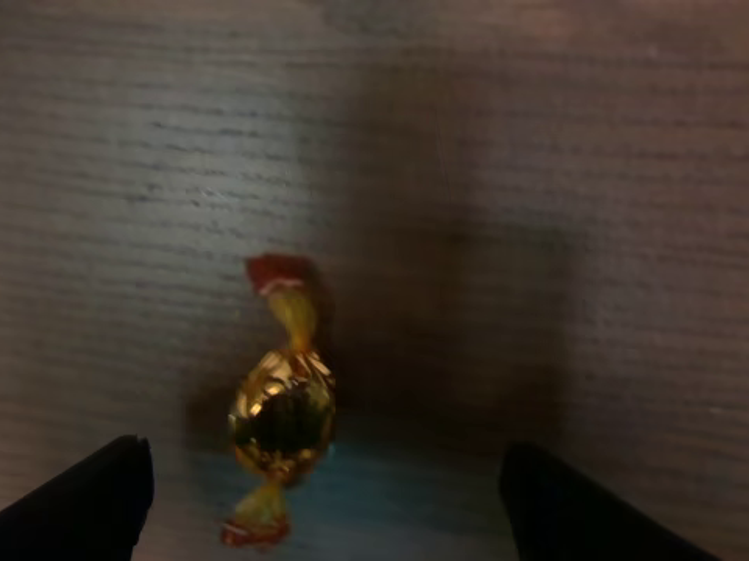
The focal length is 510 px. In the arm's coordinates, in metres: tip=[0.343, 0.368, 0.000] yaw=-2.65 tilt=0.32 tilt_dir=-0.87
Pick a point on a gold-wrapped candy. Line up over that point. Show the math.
Gold-wrapped candy: pixel (284, 413)
Going straight down, the gripper lands at: (334, 442)
Gap right in the image ≈ -0.010 m
Gap up in the image ≈ 0.007 m
Image right, in the arm's axes = (cos(yaw), sin(yaw)) = (cos(-2.65), sin(-2.65)) = (-0.882, -0.472)
Image up, in the arm's axes = (-sin(yaw), cos(yaw)) = (0.472, -0.882)
Move = gap right × image right + gap up × image up = -0.010 × (-0.882, -0.472) + 0.007 × (0.472, -0.882) = (0.012, -0.001) m
New position = tip + move = (0.343, 0.368) + (0.012, -0.001) = (0.355, 0.367) m
Length of the move = √(0.012² + (-0.001)²) = 0.012 m
Already lined up (within 0.02 m)? 0.012 < 0.02, so yes
